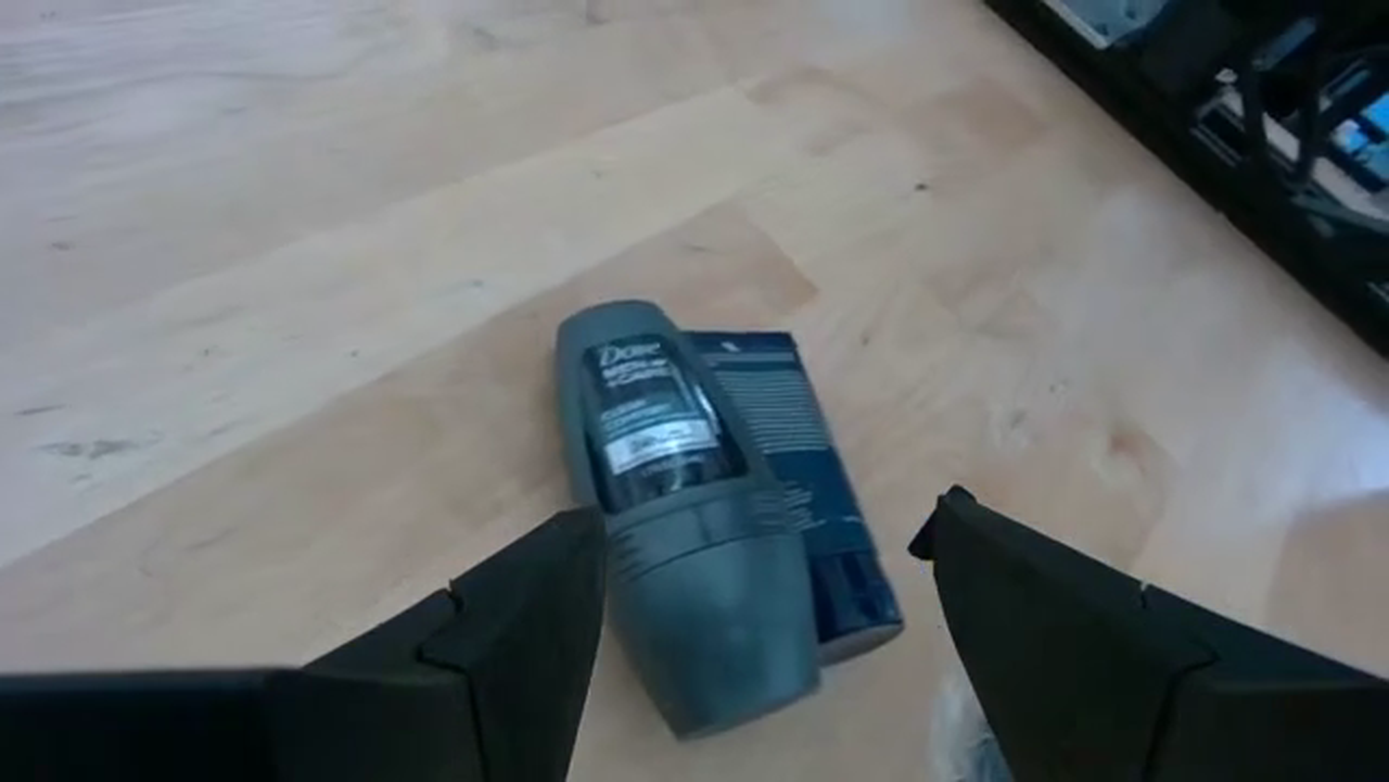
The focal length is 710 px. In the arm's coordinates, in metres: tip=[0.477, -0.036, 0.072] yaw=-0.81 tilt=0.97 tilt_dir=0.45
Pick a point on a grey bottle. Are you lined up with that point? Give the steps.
Grey bottle: pixel (667, 505)
Spot straight below the gripper: (684, 581)
Offset right in the picture ≈ -0.004 m
Offset up in the picture ≈ 0.015 m
Picture right, in the arm's axes = (cos(yaw), sin(yaw)) = (cos(-0.81), sin(-0.81)) = (0.689, -0.724)
Picture up, in the arm's axes = (-sin(yaw), cos(yaw)) = (0.724, 0.689)
Move = offset right × picture right + offset up × picture up = -0.004 × (0.689, -0.724) + 0.015 × (0.724, 0.689) = (0.008, 0.013) m
New position = tip + move = (0.477, -0.036) + (0.008, 0.013) = (0.485, -0.023) m
Length of the move = √(0.008² + 0.013²) = 0.015 m
Lined up (within 0.02 m)? 0.015 < 0.02, so yes
